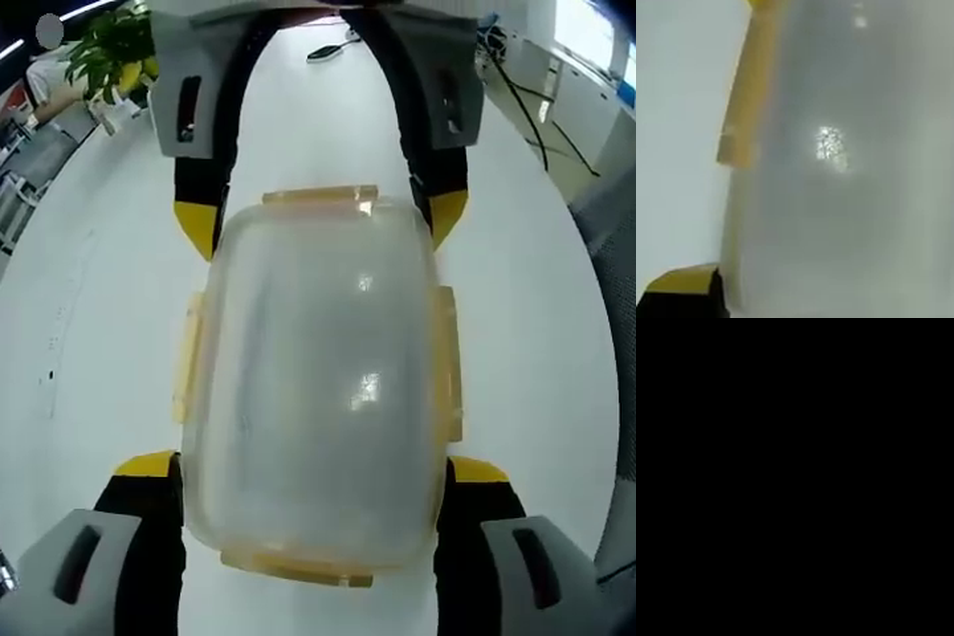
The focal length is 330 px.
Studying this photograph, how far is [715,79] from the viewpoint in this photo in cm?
18.7

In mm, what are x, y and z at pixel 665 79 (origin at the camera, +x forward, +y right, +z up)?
(190, -82, 46)

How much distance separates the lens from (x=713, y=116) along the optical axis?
0.606 ft

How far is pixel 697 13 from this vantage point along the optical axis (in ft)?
0.633

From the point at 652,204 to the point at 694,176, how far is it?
3.3 cm

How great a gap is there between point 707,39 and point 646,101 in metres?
0.053

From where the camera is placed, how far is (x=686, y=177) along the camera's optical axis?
18.3 centimetres

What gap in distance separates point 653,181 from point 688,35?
3.55 inches

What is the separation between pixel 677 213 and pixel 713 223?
0.023 metres

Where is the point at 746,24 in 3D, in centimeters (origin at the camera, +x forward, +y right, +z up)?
(18.9, -3.2, 8.0)

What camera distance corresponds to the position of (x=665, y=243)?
180 mm

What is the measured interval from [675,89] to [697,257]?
97 millimetres

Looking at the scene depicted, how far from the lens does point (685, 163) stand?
18.4 cm

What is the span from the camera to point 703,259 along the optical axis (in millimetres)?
178

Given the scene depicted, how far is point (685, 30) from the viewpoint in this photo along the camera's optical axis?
19.2cm

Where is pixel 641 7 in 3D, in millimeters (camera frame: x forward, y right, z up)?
(198, -113, 100)

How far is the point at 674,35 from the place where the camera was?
0.632 feet
